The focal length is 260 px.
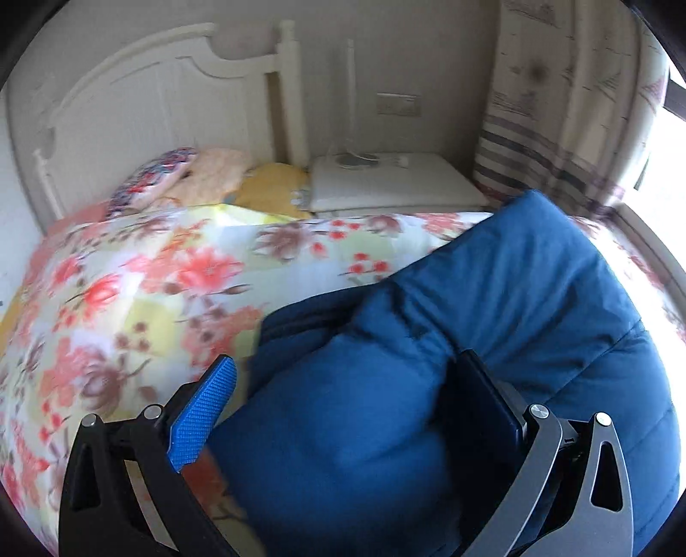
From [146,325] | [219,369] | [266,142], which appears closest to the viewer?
[219,369]

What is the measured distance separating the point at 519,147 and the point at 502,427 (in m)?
0.935

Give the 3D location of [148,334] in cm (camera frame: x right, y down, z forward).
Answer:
(-18.3, 4.8, 19.6)

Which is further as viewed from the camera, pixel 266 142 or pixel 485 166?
pixel 266 142

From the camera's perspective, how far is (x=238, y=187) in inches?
30.50

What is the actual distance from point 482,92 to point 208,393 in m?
1.047

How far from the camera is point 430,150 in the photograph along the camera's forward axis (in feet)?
3.320

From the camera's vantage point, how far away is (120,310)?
19.5cm

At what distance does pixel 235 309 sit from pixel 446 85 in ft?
3.718

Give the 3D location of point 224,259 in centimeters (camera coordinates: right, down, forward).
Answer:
(-13.8, -2.7, 28.5)

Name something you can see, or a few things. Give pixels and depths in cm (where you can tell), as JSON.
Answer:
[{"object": "floral bedspread", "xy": [142, 291], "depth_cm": 22.0}, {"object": "jacket", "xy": [492, 325]}]

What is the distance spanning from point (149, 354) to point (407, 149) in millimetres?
1125

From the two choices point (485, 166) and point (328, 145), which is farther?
point (328, 145)

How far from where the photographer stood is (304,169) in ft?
2.911

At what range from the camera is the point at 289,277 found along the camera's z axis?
261 mm

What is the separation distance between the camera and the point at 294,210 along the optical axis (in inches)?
27.43

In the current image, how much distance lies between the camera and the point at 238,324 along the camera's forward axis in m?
0.223

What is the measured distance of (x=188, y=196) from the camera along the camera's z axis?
638mm
